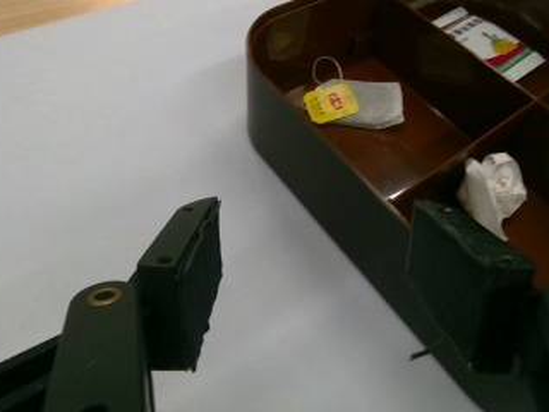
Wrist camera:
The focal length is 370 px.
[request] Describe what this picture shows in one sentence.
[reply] A robot gripper with two dark jaws is over a white surface beside a dark brown divided box that holds a tea bag with a yellow tag, a crumpled white item and a small printed packet.
[request] What's the depth to pixel column 366, row 103? I need it in cm.
[reply] Around 24.5 centimeters.
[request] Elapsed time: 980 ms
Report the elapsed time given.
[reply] 980 ms
[request] The tea bag at column 352, row 103 is less than 11 centimeters from camera, true?
[reply] No.
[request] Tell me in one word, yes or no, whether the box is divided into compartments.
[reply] Yes
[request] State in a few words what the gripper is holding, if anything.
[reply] Nothing, the jaws are empty
[request] Okay, pixel column 50, row 290 versus pixel column 453, row 31: which one's closer to the camera?
[reply] Looks like pixel column 50, row 290.
[request] please estimate depth for pixel column 285, row 383
I need it in cm.
[reply] It's 17.0 centimeters away.
